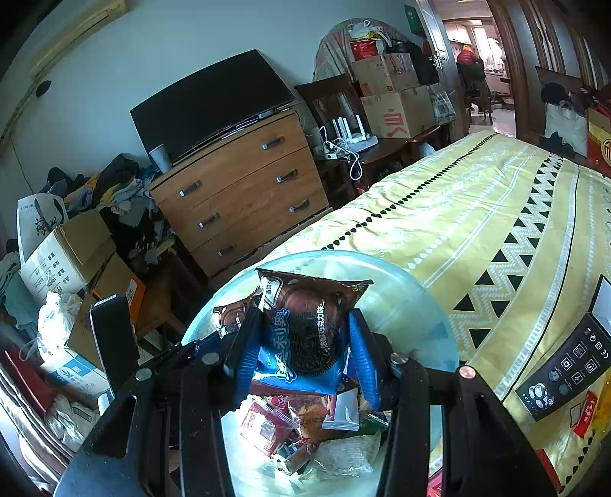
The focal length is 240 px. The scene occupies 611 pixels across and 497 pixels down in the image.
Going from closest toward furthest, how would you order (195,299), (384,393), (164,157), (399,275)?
(384,393) < (399,275) < (164,157) < (195,299)

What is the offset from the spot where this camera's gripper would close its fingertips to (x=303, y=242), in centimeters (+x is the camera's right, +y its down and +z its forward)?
(-0.3, -6.6, 45.7)

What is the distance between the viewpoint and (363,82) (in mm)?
1260

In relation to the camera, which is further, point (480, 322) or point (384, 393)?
point (480, 322)

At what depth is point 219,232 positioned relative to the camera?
1062 mm

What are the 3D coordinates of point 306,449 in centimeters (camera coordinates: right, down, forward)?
(0.2, 21.8, 19.5)

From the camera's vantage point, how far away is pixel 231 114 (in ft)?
3.345

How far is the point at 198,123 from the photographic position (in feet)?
3.210

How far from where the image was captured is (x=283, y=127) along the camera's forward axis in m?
0.982

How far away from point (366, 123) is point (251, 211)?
1.019 metres

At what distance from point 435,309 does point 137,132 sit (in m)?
1.513

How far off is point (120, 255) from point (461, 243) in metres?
1.290

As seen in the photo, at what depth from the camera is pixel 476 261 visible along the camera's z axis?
1.218ft

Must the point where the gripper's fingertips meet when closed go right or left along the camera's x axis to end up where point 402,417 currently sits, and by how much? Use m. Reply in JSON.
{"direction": "right", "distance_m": 0.026}

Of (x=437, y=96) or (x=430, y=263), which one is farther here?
(x=437, y=96)

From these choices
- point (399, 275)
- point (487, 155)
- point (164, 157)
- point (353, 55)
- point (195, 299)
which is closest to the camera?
point (399, 275)

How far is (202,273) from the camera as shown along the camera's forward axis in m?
1.148

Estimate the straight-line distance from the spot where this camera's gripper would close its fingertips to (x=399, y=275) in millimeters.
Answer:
196

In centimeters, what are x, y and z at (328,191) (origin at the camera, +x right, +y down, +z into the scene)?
(14.1, -36.7, 132.8)

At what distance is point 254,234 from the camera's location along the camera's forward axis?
3.772ft

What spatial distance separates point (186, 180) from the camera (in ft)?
2.929

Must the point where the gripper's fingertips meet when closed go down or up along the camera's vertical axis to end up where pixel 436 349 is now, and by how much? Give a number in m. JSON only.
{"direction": "down", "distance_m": 0.065}

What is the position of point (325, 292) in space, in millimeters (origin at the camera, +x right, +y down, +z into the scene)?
(11, 21, 126)

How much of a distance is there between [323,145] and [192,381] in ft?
4.696

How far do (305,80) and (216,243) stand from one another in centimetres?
120.5

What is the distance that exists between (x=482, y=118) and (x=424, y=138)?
2.545 m

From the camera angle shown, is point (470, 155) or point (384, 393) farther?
point (470, 155)
